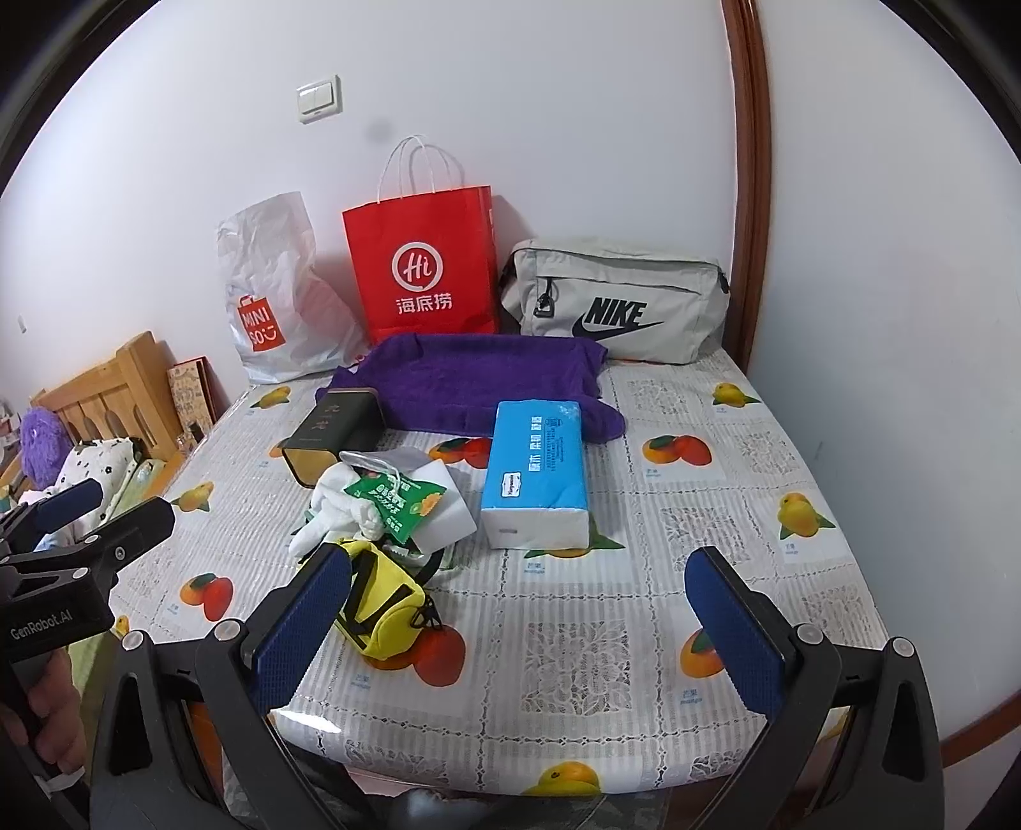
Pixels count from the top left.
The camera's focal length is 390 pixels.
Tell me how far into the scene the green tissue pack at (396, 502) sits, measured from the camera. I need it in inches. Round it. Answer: 12 inches.
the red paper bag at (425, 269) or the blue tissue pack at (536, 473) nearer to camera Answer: The blue tissue pack.
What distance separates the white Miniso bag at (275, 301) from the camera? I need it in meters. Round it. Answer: 0.51 meters.
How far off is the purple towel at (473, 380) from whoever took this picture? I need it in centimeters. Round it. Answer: 57 centimeters.
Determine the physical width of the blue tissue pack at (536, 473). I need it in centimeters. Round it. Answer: 9 centimeters.
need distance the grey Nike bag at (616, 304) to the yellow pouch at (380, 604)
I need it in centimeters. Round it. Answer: 51 centimeters.
